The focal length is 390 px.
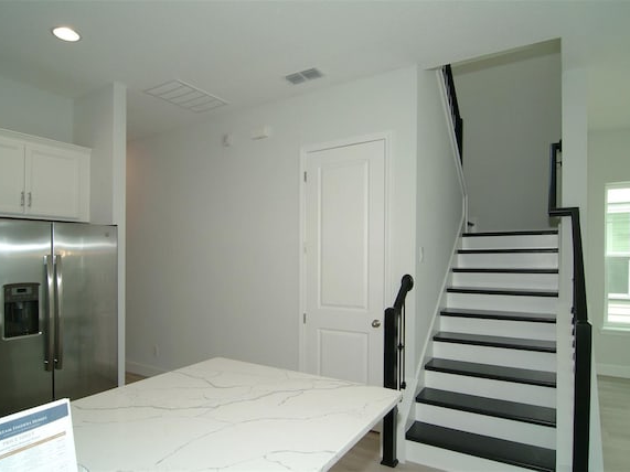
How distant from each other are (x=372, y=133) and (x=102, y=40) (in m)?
1.99

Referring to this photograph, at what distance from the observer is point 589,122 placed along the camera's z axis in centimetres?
458

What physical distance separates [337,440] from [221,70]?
275 centimetres

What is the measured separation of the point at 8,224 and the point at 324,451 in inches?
97.5

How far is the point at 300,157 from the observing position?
3.47m

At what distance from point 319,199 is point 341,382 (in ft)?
6.34

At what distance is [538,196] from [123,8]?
16.6 ft

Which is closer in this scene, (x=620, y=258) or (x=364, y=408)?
(x=364, y=408)

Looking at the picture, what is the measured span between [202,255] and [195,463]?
10.6 ft

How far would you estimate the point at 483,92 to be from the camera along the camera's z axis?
5.47 m

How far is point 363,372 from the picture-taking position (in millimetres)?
3130

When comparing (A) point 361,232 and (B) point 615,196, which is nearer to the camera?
(A) point 361,232

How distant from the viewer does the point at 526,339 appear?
3.22 metres

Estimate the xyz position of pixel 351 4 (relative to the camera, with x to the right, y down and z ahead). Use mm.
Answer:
(202, -1289, 2206)

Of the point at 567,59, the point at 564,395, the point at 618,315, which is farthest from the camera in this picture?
the point at 618,315

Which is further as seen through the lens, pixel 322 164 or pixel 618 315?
pixel 618 315

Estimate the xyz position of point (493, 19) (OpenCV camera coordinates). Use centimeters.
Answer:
(106, -129, 238)

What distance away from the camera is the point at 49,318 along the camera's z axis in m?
2.60

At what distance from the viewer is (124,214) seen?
3.29 m

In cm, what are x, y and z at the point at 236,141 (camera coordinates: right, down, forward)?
(-78, -94, 389)

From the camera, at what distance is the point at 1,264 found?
2.40 metres

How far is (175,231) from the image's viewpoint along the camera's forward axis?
4.33 metres

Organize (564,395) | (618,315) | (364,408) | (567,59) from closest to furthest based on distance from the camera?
1. (364,408)
2. (564,395)
3. (567,59)
4. (618,315)
